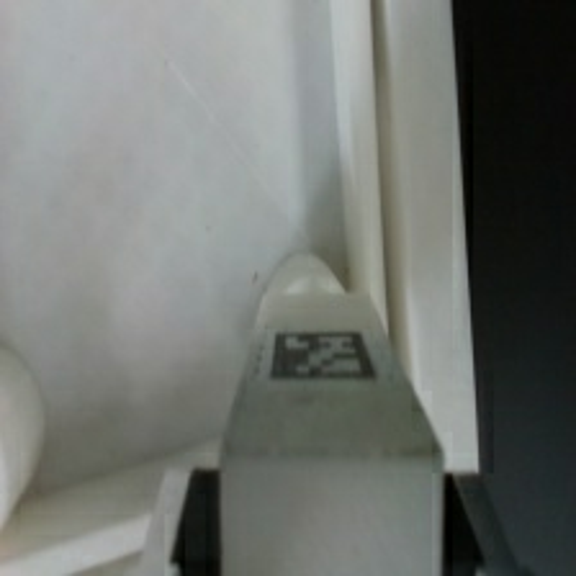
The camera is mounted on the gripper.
What distance separates the point at <145, 232> from the point at <191, 333> (cm)? No need to be exact. Number only. Answer: 3
What distance separates the point at <57, 212> from the point at <335, 39> (cm)? No need to be exact. Number only. Answer: 10
What distance separates the point at <93, 477> from the point at <145, 106> (cm)? No need to be exact. Number only. Answer: 8
How far does the point at <93, 477> lie from the point of view of this shot (cm)? No need to be exact. Number only. Answer: 16
How far away from the viewer does the point at <191, 333> sit (cm)? No need to be exact. Number only. Answer: 15
Given 8 centimeters, is the point at <335, 39> nearer the camera than that? Answer yes or no. Answer: no
